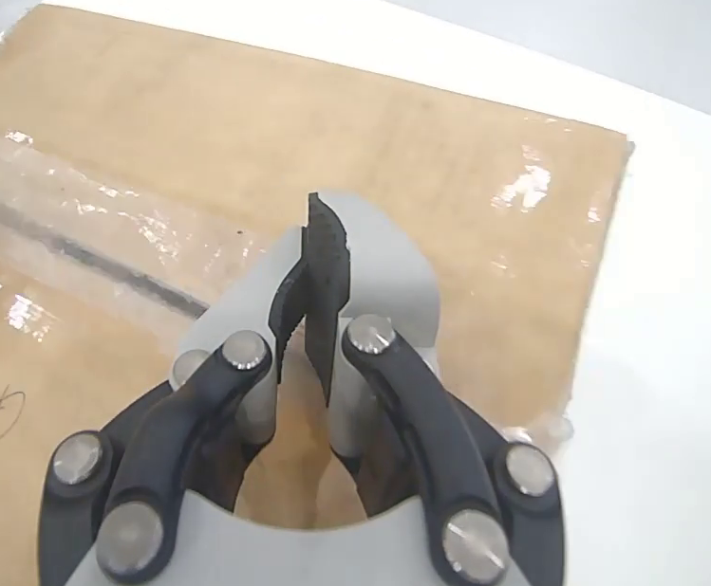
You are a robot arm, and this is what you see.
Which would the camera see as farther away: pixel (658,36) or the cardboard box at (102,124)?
pixel (658,36)
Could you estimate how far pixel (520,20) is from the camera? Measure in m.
1.212
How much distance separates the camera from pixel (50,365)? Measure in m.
0.147
